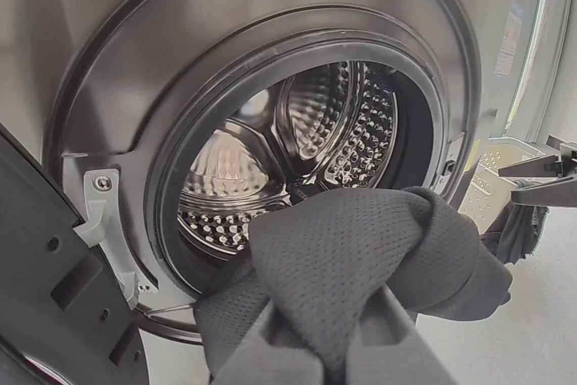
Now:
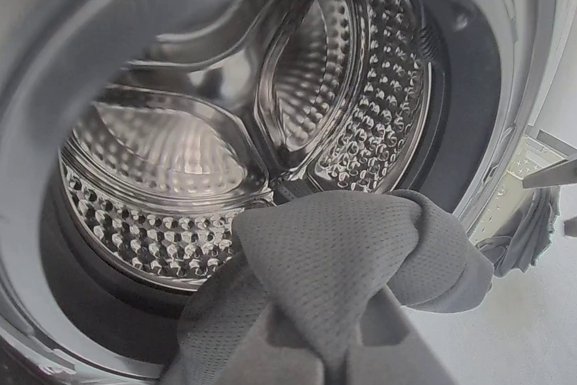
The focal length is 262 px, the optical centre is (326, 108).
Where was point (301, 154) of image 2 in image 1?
[312, 162]
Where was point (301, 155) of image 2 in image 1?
[313, 164]
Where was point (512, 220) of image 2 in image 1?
[501, 217]
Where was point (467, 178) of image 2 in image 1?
[425, 172]
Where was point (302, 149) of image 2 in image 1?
[313, 158]
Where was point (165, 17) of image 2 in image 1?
[246, 99]
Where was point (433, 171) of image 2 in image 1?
[403, 168]
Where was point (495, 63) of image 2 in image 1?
[421, 93]
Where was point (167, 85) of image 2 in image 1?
hidden
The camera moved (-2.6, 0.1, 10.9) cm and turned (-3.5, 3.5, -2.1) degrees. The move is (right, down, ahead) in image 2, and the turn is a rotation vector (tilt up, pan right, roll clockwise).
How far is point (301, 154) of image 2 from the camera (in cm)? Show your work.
Match in image 1: (312, 162)
Lens distortion: small
With the camera's turn undone = (312, 162) rotated by (3.5, -3.5, 2.1) degrees = (294, 145)
Shift in y = 145 - 154 = -9 px, too small to triangulate
Depth by eye ≈ 47.6 cm
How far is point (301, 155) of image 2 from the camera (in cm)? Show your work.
Match in image 1: (313, 164)
Lens distortion: small
With the camera's turn undone = (313, 164) rotated by (3.5, -3.5, 2.1) degrees = (295, 147)
Shift in y = 147 - 155 = -8 px, too small to triangulate
Depth by eye ≈ 47.8 cm
